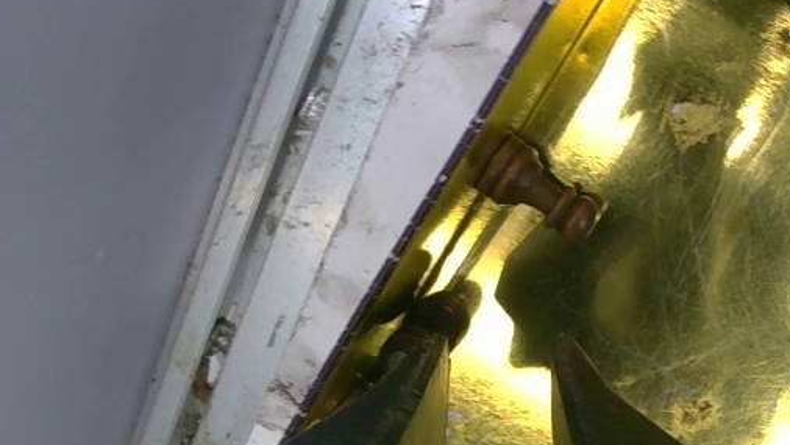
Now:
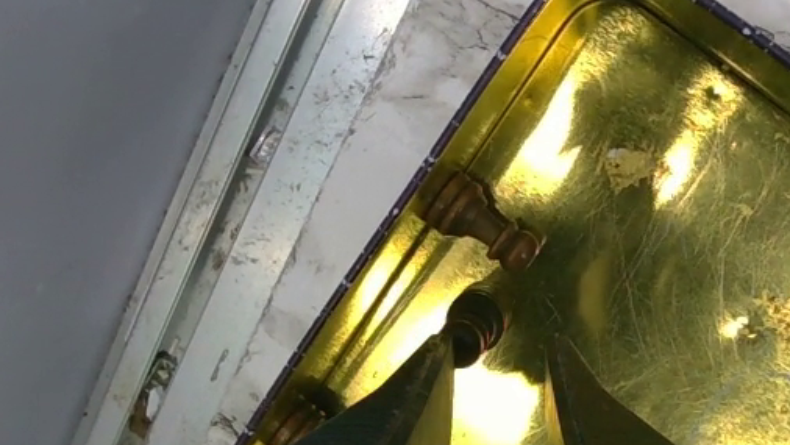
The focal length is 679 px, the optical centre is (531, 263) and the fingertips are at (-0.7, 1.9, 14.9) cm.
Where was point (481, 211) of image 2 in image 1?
[536, 177]
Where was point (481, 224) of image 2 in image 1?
[536, 190]
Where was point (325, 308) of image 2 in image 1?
[373, 284]
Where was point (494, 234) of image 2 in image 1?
[550, 201]
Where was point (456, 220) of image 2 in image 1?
[510, 188]
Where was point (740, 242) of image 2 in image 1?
out of view
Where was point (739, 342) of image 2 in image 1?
out of view
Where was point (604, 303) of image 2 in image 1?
[671, 272]
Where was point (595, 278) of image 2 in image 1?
[661, 245]
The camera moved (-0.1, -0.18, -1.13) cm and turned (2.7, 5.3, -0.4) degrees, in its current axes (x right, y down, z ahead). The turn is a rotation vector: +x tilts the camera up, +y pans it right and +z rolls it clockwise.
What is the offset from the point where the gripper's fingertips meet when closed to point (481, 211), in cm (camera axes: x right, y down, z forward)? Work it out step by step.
Match in image 1: (536, 177)
Lens distortion: small
Corrected for the turn = (536, 177) rotated by (-2.7, -5.3, 0.4) degrees = (474, 209)
Shift in x = 474 − 481 = -7 px, too small to triangulate
Estimated depth ≈ 16.8 cm
Right of the camera = (x − centre x) × depth ÷ focal length = (481 − 531) × 16.8 ÷ 679 = -1.2 cm
Down from the camera = (y − centre y) × depth ÷ focal length = (211 − 263) × 16.8 ÷ 679 = -1.3 cm
Offset = (right, down, depth) − fingertips = (-1.2, -1.3, 16.8) − (-0.7, 1.9, 14.9) = (-0.5, -3.2, 1.9) cm
If I closed now, would that point be between the fingertips? no
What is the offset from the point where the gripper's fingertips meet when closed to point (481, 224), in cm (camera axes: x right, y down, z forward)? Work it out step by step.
Match in image 1: (536, 190)
Lens distortion: small
Corrected for the turn = (536, 190) rotated by (-2.7, -5.3, 0.4) degrees = (474, 222)
Shift in x = 474 − 481 = -7 px, too small to triangulate
Estimated depth ≈ 16.8 cm
Right of the camera = (x − centre x) × depth ÷ focal length = (481 − 531) × 16.8 ÷ 679 = -1.2 cm
Down from the camera = (y − centre y) × depth ÷ focal length = (224 − 263) × 16.8 ÷ 679 = -1.0 cm
Offset = (right, down, depth) − fingertips = (-1.2, -1.0, 16.8) − (-0.7, 1.9, 14.9) = (-0.5, -2.9, 1.9) cm
If I closed now, would that point be between the fingertips? no
